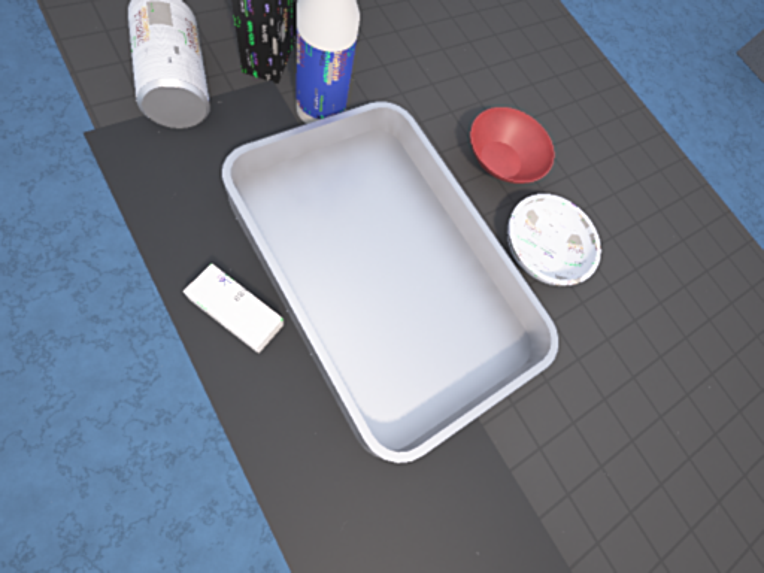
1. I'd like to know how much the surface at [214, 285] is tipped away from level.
0 degrees.
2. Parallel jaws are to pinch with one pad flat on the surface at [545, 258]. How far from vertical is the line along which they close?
0 degrees.
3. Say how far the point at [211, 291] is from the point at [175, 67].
22.0cm.
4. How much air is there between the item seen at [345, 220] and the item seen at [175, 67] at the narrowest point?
6.7cm.
